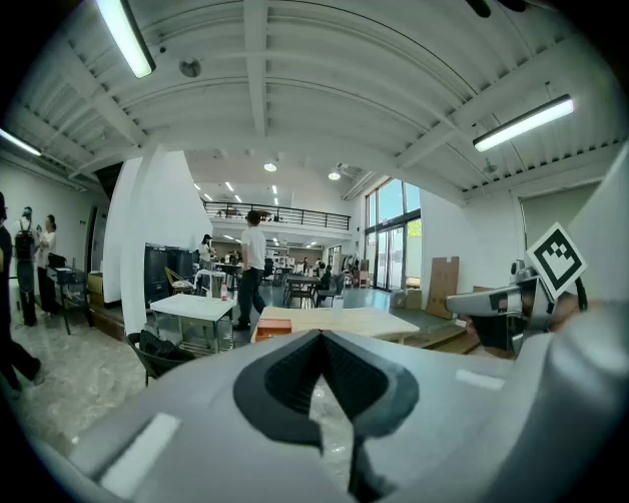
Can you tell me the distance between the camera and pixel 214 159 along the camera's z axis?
5748 mm

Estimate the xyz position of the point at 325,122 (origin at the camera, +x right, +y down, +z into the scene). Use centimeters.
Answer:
(11.2, -146.9, 142.9)

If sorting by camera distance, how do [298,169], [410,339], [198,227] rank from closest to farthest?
1. [410,339]
2. [198,227]
3. [298,169]

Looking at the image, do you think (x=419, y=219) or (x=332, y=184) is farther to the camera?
(x=332, y=184)

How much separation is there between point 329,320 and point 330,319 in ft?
0.10

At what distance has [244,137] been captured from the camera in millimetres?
1438

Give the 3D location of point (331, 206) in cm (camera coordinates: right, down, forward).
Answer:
(75.2, -204.9, 676.8)

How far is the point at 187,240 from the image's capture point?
308.4 centimetres

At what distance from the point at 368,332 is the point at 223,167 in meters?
8.08

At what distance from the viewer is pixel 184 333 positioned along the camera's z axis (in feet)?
4.43

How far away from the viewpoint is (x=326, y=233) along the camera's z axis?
6.36 m

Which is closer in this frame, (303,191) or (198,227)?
(198,227)

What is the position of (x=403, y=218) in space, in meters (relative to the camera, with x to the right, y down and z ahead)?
(2.787, -1.042, 4.318)

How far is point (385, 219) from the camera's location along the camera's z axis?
5.24m

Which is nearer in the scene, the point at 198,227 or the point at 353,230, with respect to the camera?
the point at 198,227

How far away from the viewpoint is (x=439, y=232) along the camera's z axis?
2.86 m

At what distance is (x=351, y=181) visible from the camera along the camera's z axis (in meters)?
6.64

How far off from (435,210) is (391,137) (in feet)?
8.07

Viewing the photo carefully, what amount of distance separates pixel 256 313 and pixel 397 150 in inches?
130.76

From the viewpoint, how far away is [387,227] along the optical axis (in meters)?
5.06

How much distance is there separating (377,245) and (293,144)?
495.7 centimetres

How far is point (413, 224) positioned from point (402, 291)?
2124 mm

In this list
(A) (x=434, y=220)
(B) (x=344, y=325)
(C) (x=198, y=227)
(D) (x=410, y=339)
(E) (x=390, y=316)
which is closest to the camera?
(B) (x=344, y=325)
